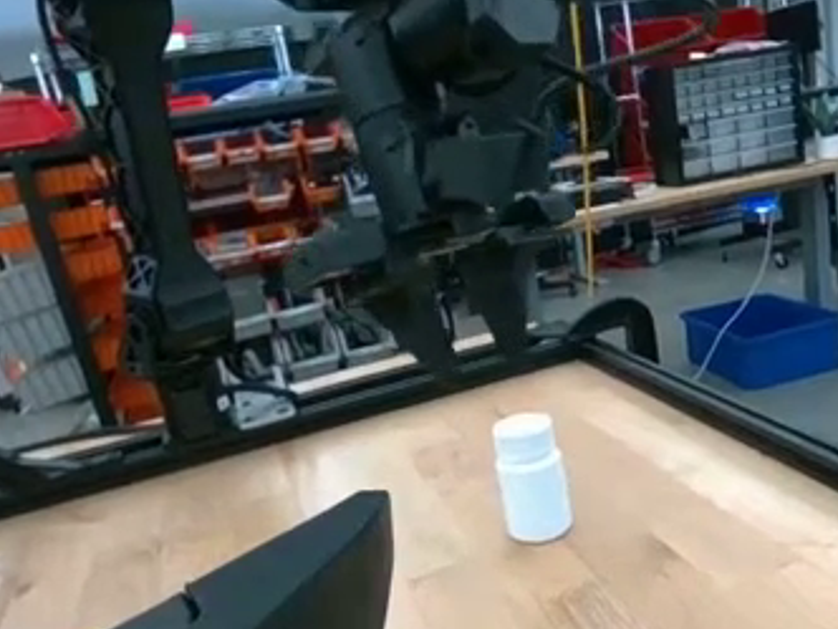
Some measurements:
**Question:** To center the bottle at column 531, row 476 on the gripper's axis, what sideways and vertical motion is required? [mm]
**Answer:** left 16 millimeters; down 161 millimeters

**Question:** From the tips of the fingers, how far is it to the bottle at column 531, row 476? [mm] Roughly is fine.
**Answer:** 367 millimeters

